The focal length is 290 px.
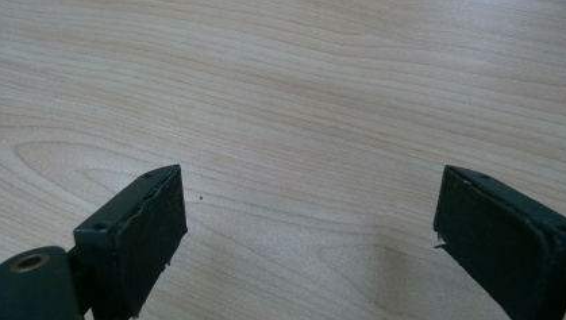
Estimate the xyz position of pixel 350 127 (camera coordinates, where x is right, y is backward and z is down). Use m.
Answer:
(0.032, -0.137, -0.015)

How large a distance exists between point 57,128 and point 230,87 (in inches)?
3.30

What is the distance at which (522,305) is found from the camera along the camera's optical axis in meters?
0.063

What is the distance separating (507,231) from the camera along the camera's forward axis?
0.216ft

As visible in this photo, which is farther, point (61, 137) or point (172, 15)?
point (172, 15)

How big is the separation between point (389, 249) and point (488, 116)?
86mm

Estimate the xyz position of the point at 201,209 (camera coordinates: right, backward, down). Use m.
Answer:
(-0.033, -0.118, 0.020)

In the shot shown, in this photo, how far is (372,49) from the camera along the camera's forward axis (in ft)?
0.535

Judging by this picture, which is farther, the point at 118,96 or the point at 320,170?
the point at 118,96

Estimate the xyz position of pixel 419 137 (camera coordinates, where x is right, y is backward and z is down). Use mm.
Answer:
(63, -135, -11)

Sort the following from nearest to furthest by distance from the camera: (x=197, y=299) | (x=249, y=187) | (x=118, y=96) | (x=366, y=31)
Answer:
(x=197, y=299), (x=249, y=187), (x=118, y=96), (x=366, y=31)

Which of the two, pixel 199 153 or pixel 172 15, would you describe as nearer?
pixel 199 153

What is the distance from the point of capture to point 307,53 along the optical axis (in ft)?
0.529

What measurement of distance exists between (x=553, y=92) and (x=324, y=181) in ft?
0.424

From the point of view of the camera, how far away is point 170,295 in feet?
0.339

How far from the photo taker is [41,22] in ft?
0.572

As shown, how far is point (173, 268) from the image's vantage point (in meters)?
0.107

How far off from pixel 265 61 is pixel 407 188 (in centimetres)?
9.6

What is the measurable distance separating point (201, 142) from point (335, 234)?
0.233 ft

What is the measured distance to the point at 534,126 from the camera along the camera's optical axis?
0.138 metres

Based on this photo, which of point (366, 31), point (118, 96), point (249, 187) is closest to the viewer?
point (249, 187)

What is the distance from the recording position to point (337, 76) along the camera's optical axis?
15.3 cm

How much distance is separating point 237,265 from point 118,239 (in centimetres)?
5.7
